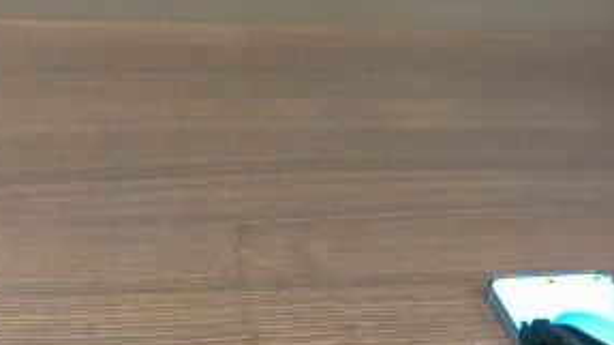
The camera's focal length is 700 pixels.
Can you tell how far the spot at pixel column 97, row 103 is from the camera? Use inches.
18.9 inches

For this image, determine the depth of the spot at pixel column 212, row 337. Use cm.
32.5 centimetres

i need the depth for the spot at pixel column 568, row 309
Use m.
0.368 metres

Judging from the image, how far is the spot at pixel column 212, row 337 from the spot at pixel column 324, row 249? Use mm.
90 millimetres

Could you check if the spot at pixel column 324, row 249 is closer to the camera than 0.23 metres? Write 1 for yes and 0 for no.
0

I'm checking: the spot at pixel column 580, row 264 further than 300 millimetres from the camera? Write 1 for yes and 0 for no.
1

